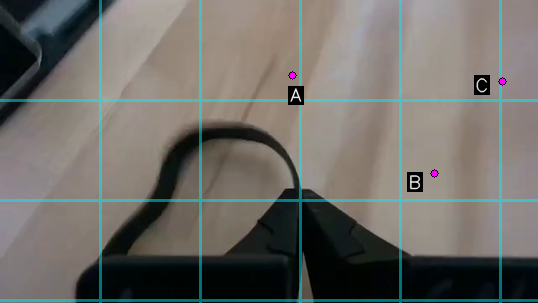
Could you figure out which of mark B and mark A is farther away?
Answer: mark A
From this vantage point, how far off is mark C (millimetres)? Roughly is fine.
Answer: 161
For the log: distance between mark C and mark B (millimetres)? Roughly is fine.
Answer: 83
